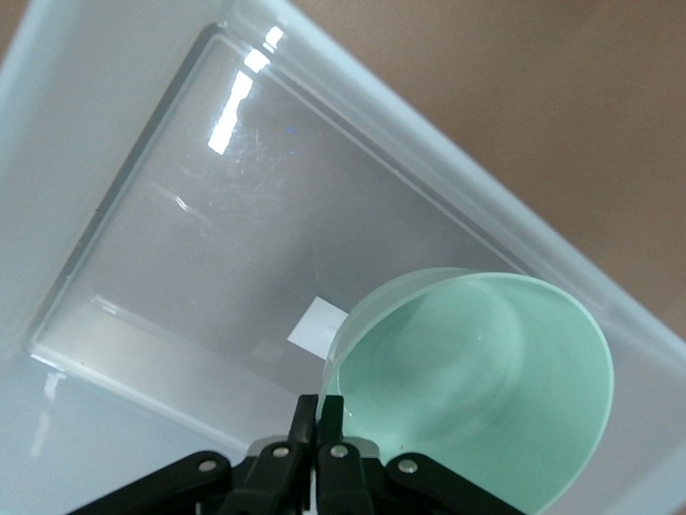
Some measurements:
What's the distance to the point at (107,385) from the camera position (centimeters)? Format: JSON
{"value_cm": 26.0}
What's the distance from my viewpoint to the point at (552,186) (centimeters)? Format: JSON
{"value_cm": 24.4}
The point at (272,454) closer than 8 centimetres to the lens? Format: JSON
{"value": false}
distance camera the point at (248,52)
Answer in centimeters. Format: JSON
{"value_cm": 20.5}
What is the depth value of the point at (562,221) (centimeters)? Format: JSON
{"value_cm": 25.3}
